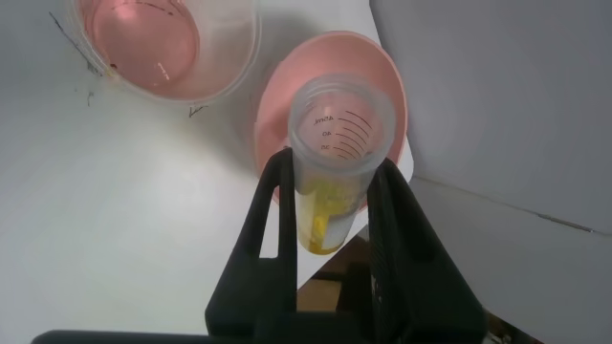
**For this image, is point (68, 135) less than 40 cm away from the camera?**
Yes.

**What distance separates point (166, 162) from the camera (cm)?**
24.6 cm.

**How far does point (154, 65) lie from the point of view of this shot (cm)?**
22.3 cm.

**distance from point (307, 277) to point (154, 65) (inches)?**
10.5 in.

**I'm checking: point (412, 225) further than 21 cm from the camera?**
No.

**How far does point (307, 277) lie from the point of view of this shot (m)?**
0.362 m.

